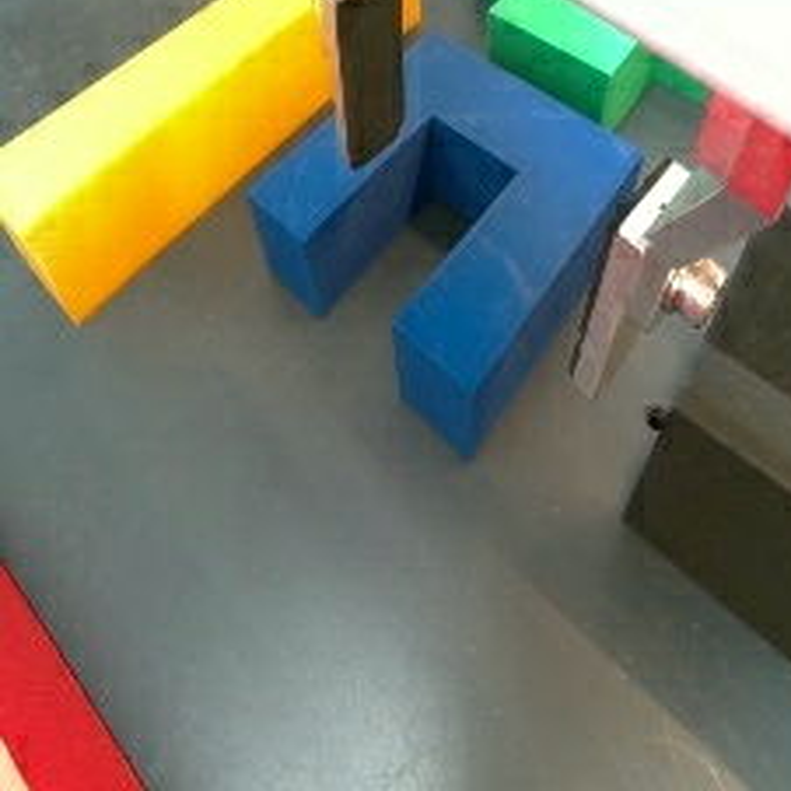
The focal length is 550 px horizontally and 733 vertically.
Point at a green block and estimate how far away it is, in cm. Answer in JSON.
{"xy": [537, 33], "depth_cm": 23.1}
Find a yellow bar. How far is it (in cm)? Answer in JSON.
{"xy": [103, 183], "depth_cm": 19.1}
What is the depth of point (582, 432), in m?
0.178
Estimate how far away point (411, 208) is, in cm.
22.1
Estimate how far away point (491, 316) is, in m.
0.162
